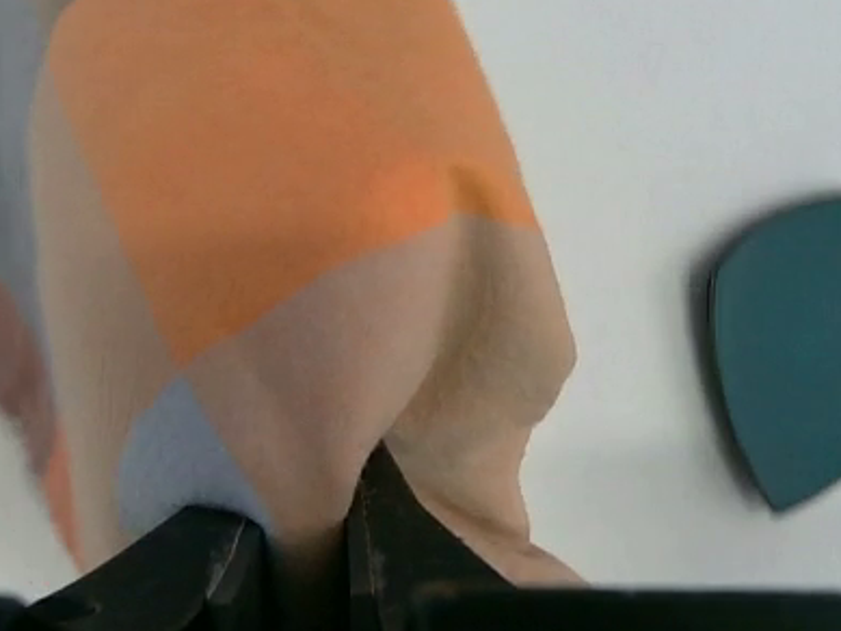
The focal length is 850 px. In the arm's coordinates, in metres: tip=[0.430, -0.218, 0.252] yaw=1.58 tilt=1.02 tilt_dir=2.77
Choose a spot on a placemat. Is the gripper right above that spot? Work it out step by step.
Placemat: pixel (254, 191)
Going straight down, the gripper lands at: (60, 407)
Gap right in the picture ≈ -0.022 m, after correcting for the viewing angle (in raw pixels, the point is right of the landing spot)
Gap up in the picture ≈ 0.039 m
Picture right, in the arm's axes = (cos(yaw), sin(yaw)) = (cos(1.58), sin(1.58)) = (-0.009, 1.000)
Picture up, in the arm's axes = (-sin(yaw), cos(yaw)) = (-1.000, -0.009)
Move = gap right · picture right + gap up · picture up = -0.022 · (-0.009, 1.000) + 0.039 · (-1.000, -0.009) = (-0.039, -0.022) m
Goal = tip + move = (0.430, -0.218) + (-0.039, -0.022) = (0.391, -0.240) m
Distance to move = √((-0.039)² + (-0.022)²) = 0.045 m
Lined up (within 0.02 m)? 0.045 ≥ 0.02, so no
